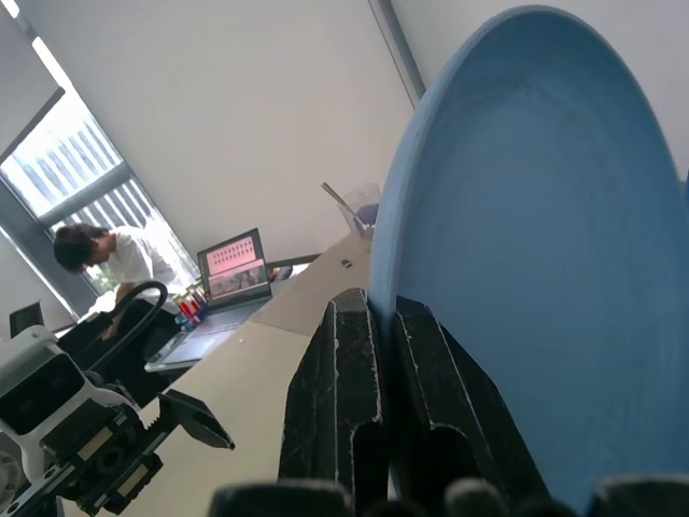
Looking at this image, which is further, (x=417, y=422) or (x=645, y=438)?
(x=645, y=438)

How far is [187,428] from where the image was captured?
9.42 inches

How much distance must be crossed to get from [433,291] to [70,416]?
22.3 cm

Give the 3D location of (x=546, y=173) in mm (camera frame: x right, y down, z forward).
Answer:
(78, -32, 157)

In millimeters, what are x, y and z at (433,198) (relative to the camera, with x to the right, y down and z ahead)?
(27, -17, 120)

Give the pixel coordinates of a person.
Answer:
(134,256)

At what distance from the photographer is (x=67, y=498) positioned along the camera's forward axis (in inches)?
8.89

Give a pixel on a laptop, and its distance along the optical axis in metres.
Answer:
(231, 264), 1.374 metres

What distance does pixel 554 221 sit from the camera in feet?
0.522

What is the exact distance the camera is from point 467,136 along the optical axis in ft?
0.428

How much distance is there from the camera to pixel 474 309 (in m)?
0.129

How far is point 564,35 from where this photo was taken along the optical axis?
0.138 m

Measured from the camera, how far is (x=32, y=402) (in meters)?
0.222

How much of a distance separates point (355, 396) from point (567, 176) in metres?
0.145

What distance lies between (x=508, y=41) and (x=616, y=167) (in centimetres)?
8.8

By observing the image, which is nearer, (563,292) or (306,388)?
(306,388)

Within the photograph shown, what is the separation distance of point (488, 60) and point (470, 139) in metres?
0.023

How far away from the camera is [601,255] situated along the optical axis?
175mm
